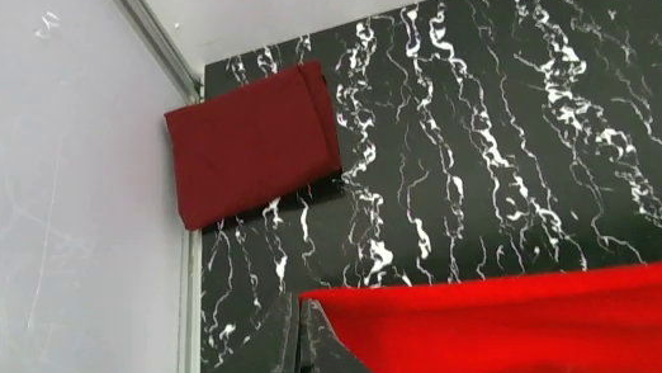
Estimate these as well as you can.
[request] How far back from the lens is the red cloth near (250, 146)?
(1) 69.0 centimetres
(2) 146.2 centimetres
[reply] (1)
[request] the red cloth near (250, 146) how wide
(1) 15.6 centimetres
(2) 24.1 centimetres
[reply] (2)
